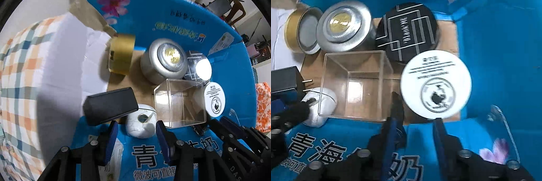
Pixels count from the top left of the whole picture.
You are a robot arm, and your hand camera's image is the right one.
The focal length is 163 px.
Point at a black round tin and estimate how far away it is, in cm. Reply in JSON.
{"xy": [407, 33], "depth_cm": 17.3}
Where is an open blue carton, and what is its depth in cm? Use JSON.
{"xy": [506, 33], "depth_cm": 13.1}
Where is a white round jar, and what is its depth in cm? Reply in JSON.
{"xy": [436, 83], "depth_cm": 15.0}
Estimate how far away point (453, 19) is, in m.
0.20
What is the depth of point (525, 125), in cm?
10.6
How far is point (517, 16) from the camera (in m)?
0.12
